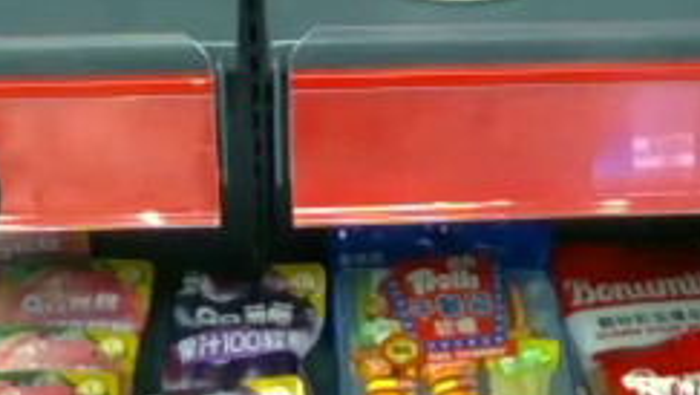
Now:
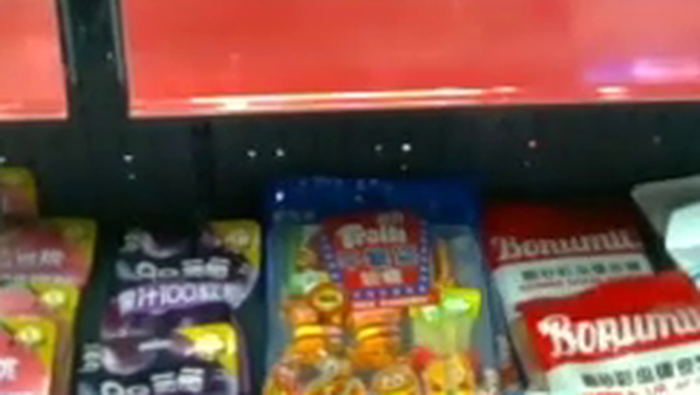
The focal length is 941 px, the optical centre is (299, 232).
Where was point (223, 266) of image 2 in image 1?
[286, 312]
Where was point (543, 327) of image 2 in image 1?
[627, 381]
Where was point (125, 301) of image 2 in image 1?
[185, 349]
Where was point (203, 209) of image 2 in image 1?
[262, 249]
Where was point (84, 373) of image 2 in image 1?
out of view
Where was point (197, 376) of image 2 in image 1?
out of view
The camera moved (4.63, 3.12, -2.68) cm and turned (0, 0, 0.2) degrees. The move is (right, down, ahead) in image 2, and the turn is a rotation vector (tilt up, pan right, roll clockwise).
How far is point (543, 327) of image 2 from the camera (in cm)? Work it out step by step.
In image 1: (627, 381)
Lens distortion: small
With the camera's turn undone = (627, 381) rotated by (0, 0, -0.2) degrees = (628, 380)
Shift in x = 628 - 543 = 85 px
Pixels from centre = 628 - 299 = 329 px
Depth = (focal length * move right - pixels from centre * move ahead) / shift = (941 * 4.63 - 329 * (-2.68)) / 85 = (4356.83 - (-881.72)) / 85 = 5238.55 / 85 = 61.6 cm
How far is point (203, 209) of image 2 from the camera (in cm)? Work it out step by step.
In image 1: (262, 249)
Lens distortion: small
With the camera's turn undone = (262, 249) rotated by (0, 0, -0.2) degrees = (262, 249)
Shift in x = 262 - 203 = 59 px
Pixels from centre = 262 - 299 = -37 px
Depth = (focal length * move right - pixels from centre * move ahead) / shift = (941 * 4.63 - (-37) * (-2.68)) / 59 = (4356.83 - 99.16) / 59 = 4257.67 / 59 = 72.2 cm
